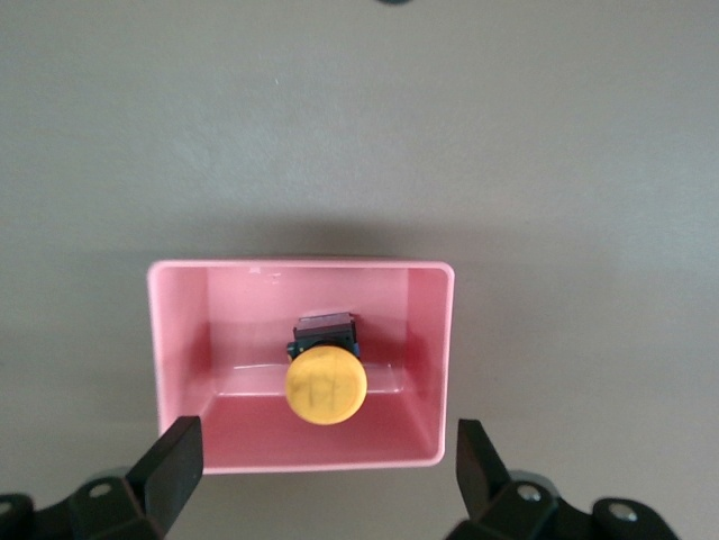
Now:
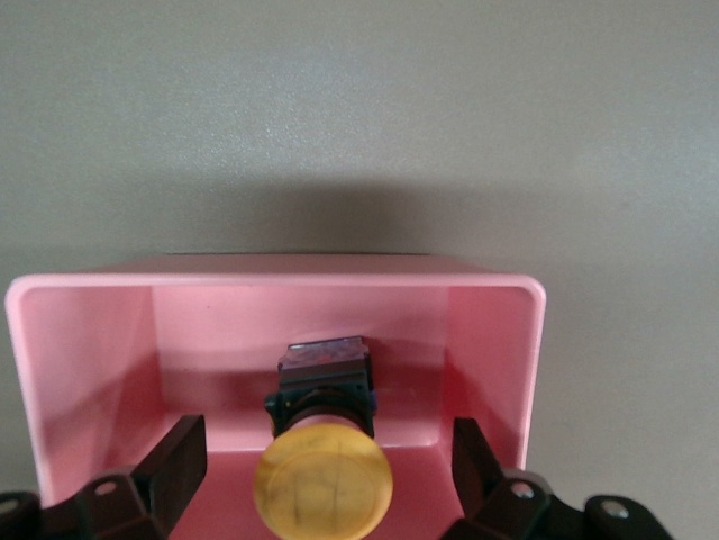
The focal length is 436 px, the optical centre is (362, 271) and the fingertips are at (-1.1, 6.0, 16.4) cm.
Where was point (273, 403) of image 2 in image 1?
[292, 348]
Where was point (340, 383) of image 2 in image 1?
[335, 335]
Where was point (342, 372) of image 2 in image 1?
[336, 330]
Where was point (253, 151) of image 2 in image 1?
[277, 187]
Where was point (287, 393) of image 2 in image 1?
[300, 342]
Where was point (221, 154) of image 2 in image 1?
[256, 190]
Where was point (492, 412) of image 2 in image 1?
[429, 355]
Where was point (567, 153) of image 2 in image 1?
[486, 189]
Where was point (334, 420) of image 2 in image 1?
[332, 347]
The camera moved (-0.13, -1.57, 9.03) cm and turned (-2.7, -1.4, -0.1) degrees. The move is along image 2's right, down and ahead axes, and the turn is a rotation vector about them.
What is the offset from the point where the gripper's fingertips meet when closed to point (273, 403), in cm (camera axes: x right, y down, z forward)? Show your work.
Same point in image 1: (292, 348)
Lens distortion: small
Corrected for the turn = (292, 348) rotated by (2.7, 1.4, 0.1) degrees = (303, 327)
Shift in y = 327 - 403 = -76 px
Pixels from centre = 327 - 271 = 56 px
Depth = (focal length · move down - pixels from centre · move ahead) / shift = (436 · (-1.57) - 56 · 9.03) / (-76) = (-684.52 - 505.68) / (-76) = -1190.2 / (-76) = 15.7 cm
Right of the camera = (x - centre x) · depth / focal length = (273 - 362) · 15.7 / 436 = -3.2 cm
Down from the camera = (y - centre y) · depth / focal length = (403 - 271) · 15.7 / 436 = 4.8 cm
Offset = (right, down, depth) - fingertips = (-3.2, 4.8, 15.7) - (-1.1, 6.0, 16.4) = (-2.1, -1.2, -0.7) cm
Between the fingers? maybe
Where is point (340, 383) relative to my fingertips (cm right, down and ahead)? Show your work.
Same point in image 1: (335, 335)
Lens distortion: small
Corrected for the turn = (335, 335) rotated by (2.7, 1.4, 0.1) degrees = (346, 314)
Shift in y = 314 - 383 = -69 px
Pixels from centre = 314 - 271 = 43 px
Depth = (focal length · move down - pixels from centre · move ahead) / shift = (436 · (-1.57) - 43 · 9.03) / (-69) = (-684.52 - 388.29) / (-69) = -1072.81 / (-69) = 15.5 cm
Right of the camera = (x - centre x) · depth / focal length = (340 - 362) · 15.5 / 436 = -0.8 cm
Down from the camera = (y - centre y) · depth / focal length = (383 - 271) · 15.5 / 436 = 4.0 cm
Offset = (right, down, depth) - fingertips = (-0.8, 4.0, 15.5) - (-1.1, 6.0, 16.4) = (0.3, -2.0, -0.9) cm
Between the fingers? no
